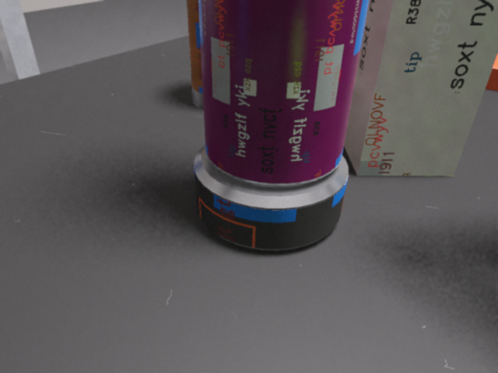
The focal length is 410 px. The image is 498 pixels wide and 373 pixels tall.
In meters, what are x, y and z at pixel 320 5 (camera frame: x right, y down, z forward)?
(0.026, -0.067, 0.149)

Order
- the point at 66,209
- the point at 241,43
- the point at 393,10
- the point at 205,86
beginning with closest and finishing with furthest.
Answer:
the point at 241,43 < the point at 205,86 < the point at 393,10 < the point at 66,209

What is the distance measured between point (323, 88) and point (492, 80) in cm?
32.4

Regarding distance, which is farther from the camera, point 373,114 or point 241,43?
point 373,114

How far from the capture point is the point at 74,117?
33.9cm

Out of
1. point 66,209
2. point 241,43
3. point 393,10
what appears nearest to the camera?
point 241,43

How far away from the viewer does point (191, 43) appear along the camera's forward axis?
0.334 m

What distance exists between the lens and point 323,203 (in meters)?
0.199

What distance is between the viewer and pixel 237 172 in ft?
0.638

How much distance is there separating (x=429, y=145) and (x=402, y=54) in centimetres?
6.6

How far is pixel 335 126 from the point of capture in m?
0.187

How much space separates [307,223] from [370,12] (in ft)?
0.456

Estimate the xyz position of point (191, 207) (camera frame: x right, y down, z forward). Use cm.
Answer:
(-3.4, 1.3, 24.1)

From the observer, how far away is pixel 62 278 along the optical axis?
0.193m

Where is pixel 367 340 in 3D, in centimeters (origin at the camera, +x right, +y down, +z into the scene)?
(4.9, 6.4, 16.9)

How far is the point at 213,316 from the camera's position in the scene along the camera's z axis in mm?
177

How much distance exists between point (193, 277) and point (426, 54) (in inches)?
6.91

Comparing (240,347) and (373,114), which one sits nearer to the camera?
(240,347)

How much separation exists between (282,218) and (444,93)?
131 mm

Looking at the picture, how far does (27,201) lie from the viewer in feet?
0.796

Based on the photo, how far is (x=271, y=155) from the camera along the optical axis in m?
0.183

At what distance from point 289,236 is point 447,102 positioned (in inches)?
5.17
